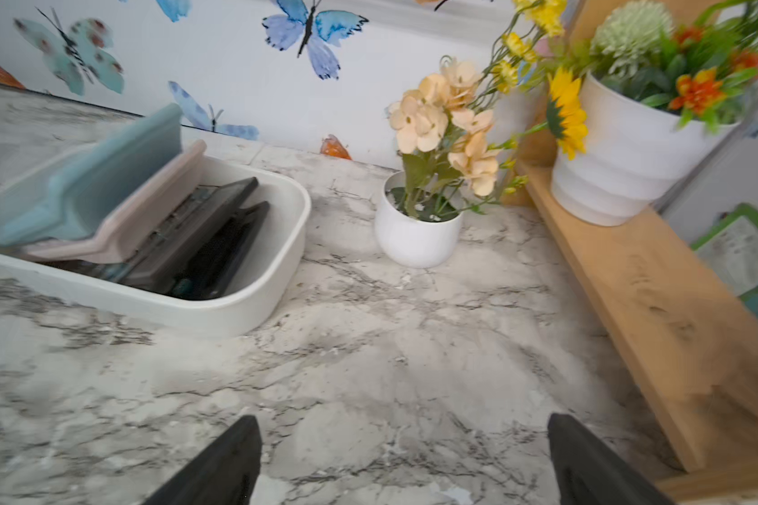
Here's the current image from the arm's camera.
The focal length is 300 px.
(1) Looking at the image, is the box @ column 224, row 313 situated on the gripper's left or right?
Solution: left
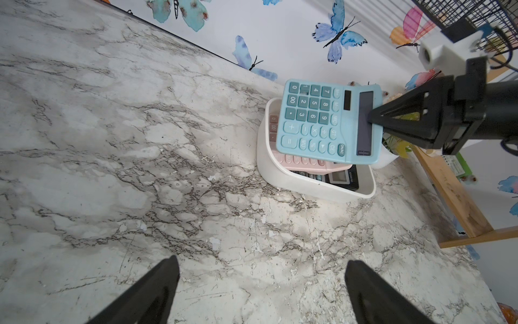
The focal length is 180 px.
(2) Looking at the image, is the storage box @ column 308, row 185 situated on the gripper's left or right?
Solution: right
